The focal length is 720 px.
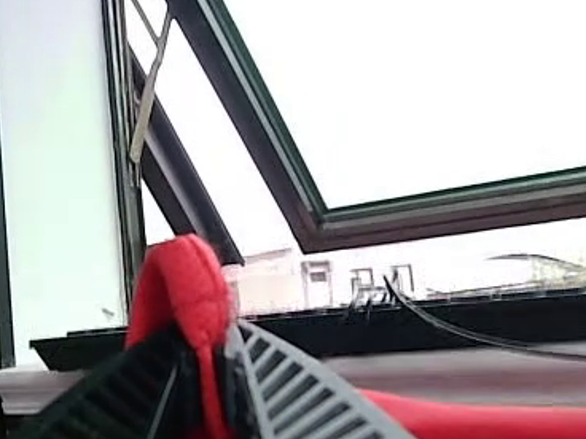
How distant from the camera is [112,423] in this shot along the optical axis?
0.328 feet

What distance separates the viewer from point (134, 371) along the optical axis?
0.113 m

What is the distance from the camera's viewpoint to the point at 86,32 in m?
0.679

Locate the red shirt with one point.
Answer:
(191, 298)

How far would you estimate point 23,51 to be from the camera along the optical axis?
2.043 feet
